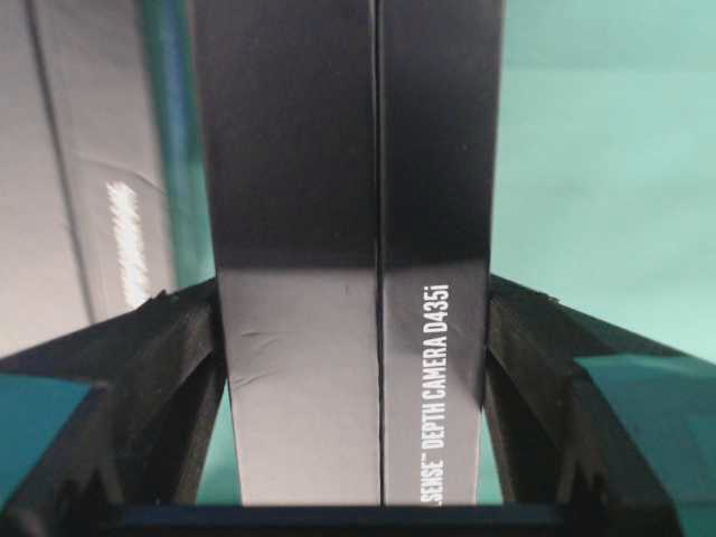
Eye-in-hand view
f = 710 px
The image puts pixel 20,340 at a depth of 196 mm.
Comparing pixel 512,242 with pixel 46,441, the object at greater depth is pixel 512,242.
The distance from the camera to pixel 659,269 is 326 mm.
The depth offset of pixel 634,232 relative to pixel 192,357 is 169 mm.
Looking through the camera, pixel 123,345 is about 117 mm away.
The straight-line distance between pixel 192,357 and pixel 512,242 is 195 mm.
